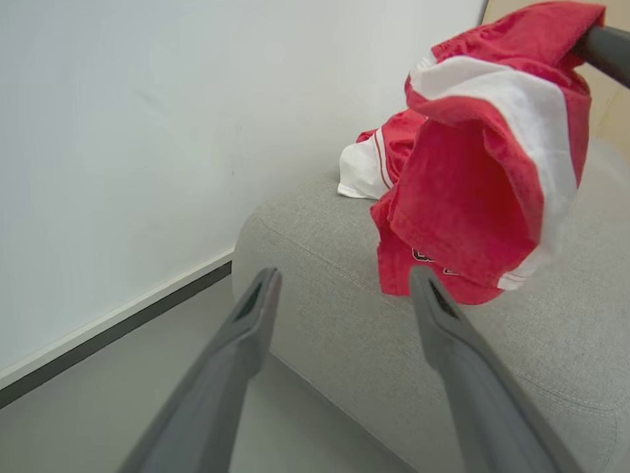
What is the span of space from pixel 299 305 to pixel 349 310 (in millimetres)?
77

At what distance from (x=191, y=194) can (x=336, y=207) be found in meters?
0.333

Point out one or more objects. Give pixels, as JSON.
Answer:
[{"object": "hanging garment", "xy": [481, 177]}]

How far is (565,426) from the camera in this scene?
0.270 meters

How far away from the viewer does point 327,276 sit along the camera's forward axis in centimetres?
41.3

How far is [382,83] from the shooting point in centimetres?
96.3

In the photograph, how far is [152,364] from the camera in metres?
0.633

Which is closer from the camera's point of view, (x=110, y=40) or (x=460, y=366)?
(x=460, y=366)

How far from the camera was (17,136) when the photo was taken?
0.428 metres

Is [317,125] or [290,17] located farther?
[317,125]

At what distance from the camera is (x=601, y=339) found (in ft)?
1.018

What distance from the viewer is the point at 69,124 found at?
0.466 m

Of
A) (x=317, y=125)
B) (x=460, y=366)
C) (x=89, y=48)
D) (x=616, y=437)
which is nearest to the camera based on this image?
(x=460, y=366)

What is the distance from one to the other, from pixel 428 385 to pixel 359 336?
0.096 metres

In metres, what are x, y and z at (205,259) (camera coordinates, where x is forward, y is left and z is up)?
(0.764, 0.256, -0.054)

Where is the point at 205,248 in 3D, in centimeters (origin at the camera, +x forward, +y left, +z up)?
(75.2, 25.1, -2.9)

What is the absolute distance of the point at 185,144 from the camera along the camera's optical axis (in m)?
0.606

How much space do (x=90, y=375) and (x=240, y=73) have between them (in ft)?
2.096
